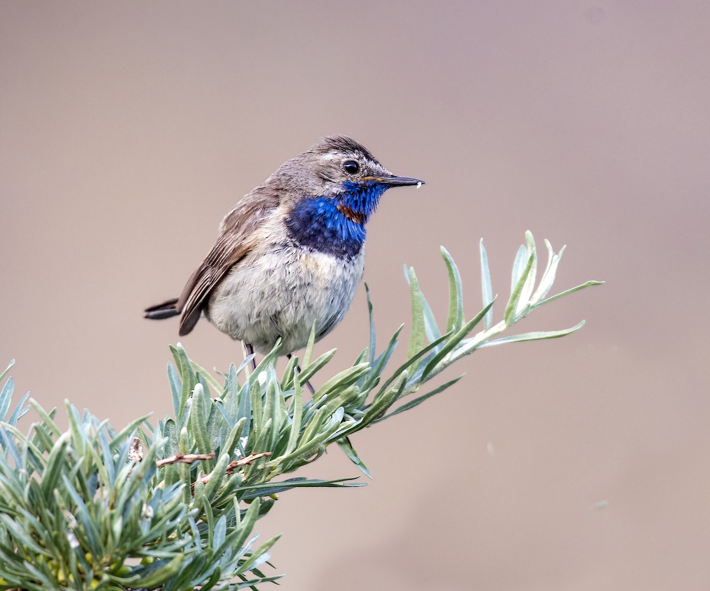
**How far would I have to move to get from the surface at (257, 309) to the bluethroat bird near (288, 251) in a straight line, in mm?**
21 mm

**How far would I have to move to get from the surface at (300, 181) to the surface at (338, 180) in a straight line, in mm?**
13 mm

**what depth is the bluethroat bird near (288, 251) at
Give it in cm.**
33.4 cm

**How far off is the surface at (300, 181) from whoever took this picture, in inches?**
14.0 in

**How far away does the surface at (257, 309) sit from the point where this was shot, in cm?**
33.4 cm

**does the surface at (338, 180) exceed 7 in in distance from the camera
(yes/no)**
yes

